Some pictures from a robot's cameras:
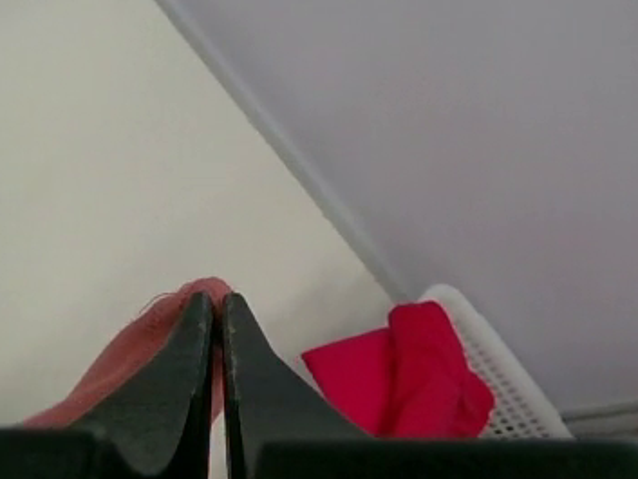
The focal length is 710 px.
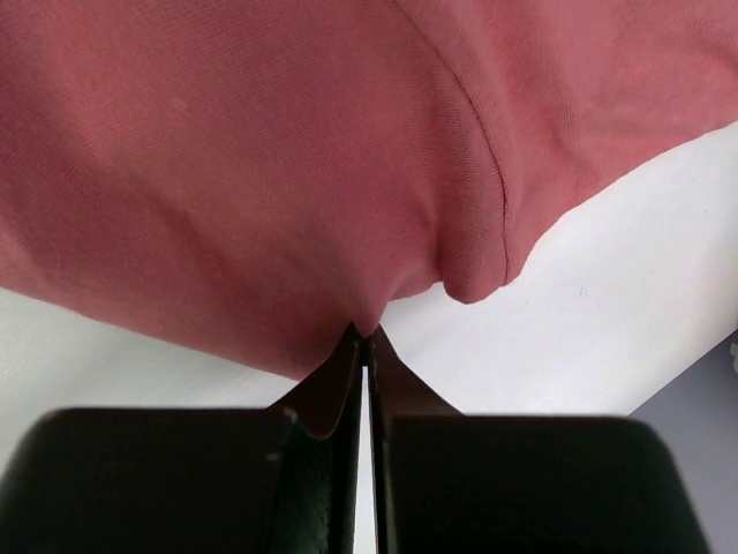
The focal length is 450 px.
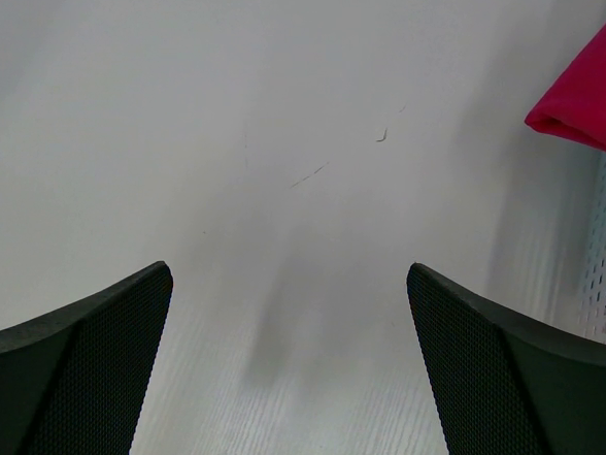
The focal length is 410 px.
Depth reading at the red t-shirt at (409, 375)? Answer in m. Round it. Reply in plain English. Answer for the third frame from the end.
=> It's 0.58 m away.
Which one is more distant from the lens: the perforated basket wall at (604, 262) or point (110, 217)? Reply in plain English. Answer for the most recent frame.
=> Point (110, 217), by depth.
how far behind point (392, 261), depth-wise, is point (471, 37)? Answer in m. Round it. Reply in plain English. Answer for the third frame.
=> 0.05 m more distance.
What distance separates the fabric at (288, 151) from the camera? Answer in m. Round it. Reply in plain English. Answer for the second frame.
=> Around 0.11 m.
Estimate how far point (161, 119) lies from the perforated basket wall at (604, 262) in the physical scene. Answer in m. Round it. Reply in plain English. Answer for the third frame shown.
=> It comes to 0.34 m.
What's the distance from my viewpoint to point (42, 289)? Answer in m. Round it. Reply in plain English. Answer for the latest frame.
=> 0.30 m or so.
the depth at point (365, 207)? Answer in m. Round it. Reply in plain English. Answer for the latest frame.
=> Depth: 0.31 m.
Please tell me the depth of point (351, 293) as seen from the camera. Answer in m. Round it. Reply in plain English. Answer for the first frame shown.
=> About 0.77 m.
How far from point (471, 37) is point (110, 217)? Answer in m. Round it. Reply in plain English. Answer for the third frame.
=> Estimated: 0.34 m.
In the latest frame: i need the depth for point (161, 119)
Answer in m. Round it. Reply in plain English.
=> About 0.34 m from the camera.
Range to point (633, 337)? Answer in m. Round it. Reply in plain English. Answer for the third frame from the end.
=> 0.72 m, roughly.
